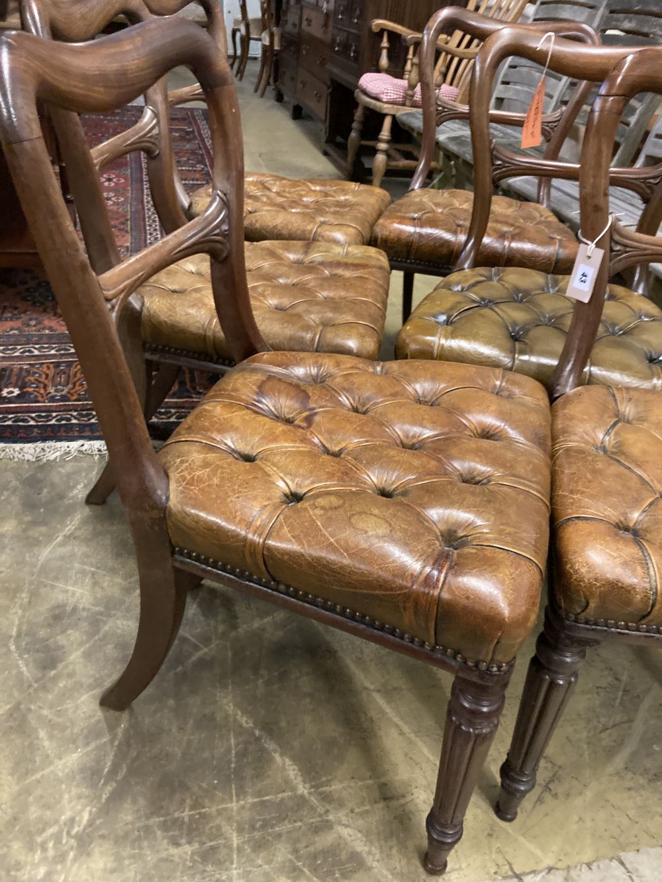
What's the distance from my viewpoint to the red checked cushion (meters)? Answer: 2.96 metres
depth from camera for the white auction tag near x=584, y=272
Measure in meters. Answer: 1.23 metres
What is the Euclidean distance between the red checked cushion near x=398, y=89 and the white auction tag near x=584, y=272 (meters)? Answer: 2.00 metres
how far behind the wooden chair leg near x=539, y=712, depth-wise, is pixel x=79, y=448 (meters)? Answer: 0.66 metres
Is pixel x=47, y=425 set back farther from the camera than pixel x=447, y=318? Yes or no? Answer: Yes
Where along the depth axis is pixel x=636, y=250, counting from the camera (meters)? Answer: 1.31 metres
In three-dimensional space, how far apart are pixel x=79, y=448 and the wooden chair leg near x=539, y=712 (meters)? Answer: 1.08 metres
